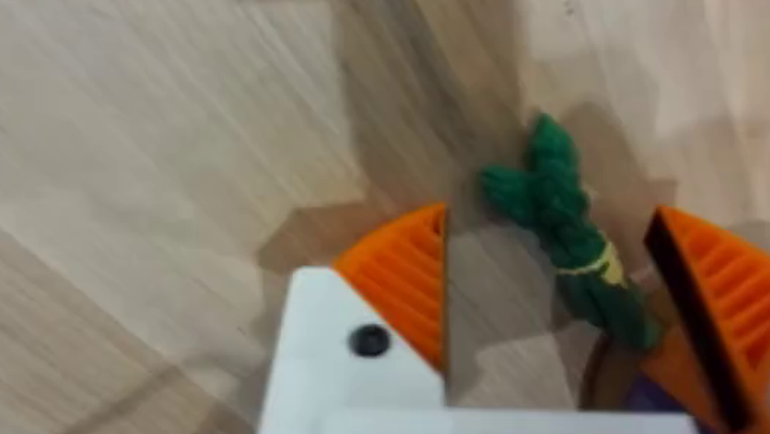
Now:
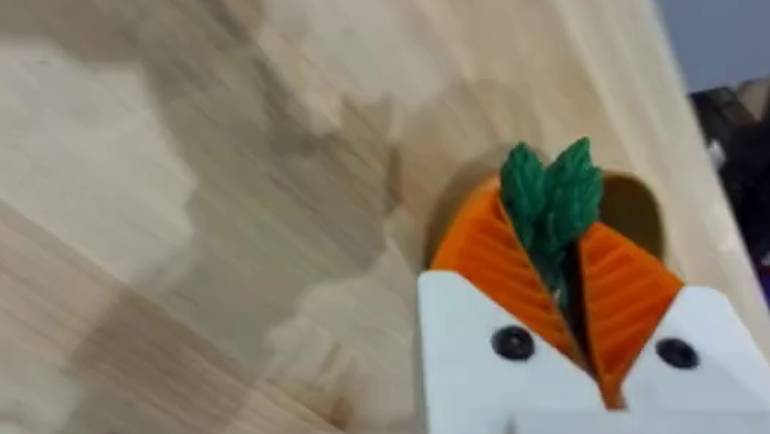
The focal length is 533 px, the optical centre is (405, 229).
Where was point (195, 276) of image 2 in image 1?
[247, 347]
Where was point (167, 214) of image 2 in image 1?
[219, 254]
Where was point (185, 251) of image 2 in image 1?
[238, 311]
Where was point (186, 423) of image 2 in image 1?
out of view
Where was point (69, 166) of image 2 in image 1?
[71, 159]
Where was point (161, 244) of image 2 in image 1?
[203, 296]
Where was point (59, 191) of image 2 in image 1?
[50, 196]
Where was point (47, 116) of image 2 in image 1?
[41, 71]
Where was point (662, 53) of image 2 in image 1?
out of view
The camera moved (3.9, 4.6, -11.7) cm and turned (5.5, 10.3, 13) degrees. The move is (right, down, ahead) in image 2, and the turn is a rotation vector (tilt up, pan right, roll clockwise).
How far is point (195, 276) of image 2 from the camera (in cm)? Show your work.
Same point in image 1: (247, 347)
Lens distortion: small
With the camera's turn undone = (247, 347) rotated by (-5.5, -10.3, -13) degrees = (171, 460)
Disparity in y = 460 - 276 = 184 px
Pixels from centre = 460 - 229 = 231 px
Depth = (focal length · move down - pixels from centre · move ahead) / disparity = (533 · 4.6 - 231 · (-11.7)) / 184 = (2451.8 - (-2702.7)) / 184 = 5154.5 / 184 = 28.0 cm
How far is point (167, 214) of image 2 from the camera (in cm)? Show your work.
Same point in image 1: (219, 254)
Lens distortion: small
With the camera's turn undone = (219, 254) rotated by (-5.5, -10.3, -13) degrees = (118, 367)
Disparity in y = 367 - 214 = 153 px
Pixels from centre = 367 - 229 = 138 px
Depth = (focal length · move down - pixels from centre · move ahead) / disparity = (533 · 4.6 - 138 · (-11.7)) / 153 = (2451.8 - (-1614.6)) / 153 = 4066.4 / 153 = 26.6 cm
